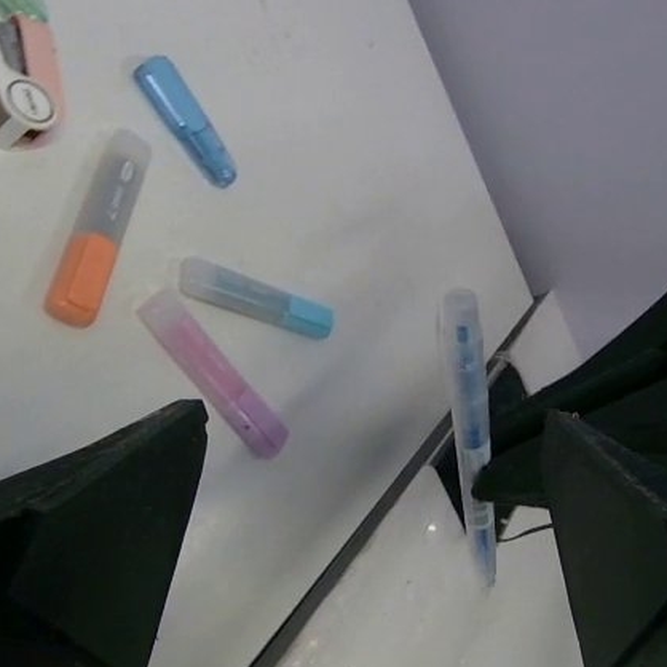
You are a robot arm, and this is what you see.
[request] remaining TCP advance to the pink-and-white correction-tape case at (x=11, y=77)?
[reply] 0.195 m
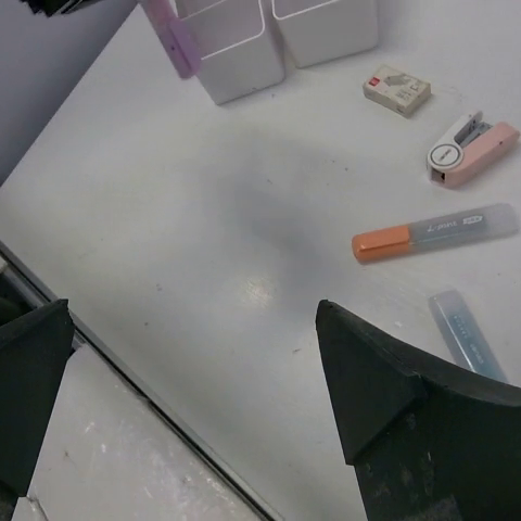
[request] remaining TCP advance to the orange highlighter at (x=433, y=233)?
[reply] 0.148 m
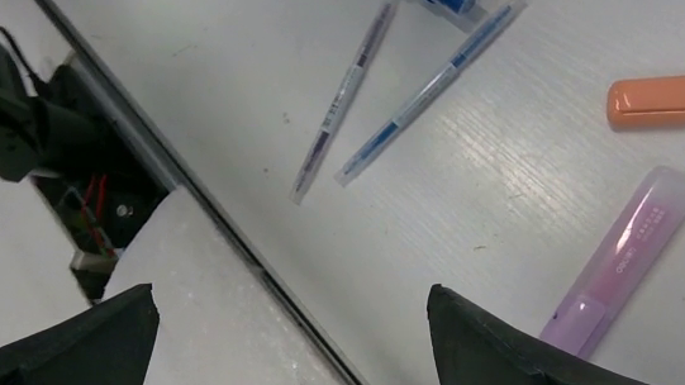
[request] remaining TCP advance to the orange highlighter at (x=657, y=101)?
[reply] 0.122 m
